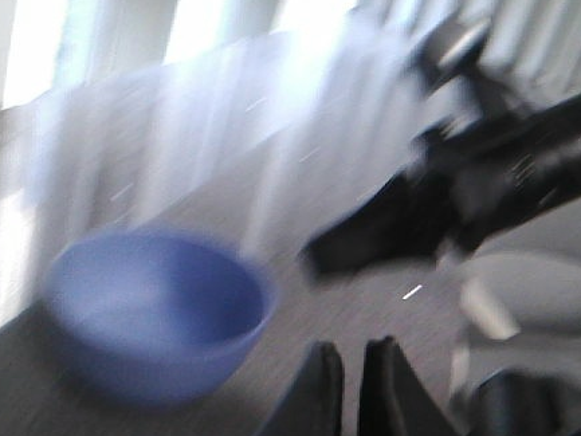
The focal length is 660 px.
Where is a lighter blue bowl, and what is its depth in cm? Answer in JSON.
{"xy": [160, 311], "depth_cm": 49.9}
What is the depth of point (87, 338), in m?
0.392
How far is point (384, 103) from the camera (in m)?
1.411
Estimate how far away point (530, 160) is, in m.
0.348
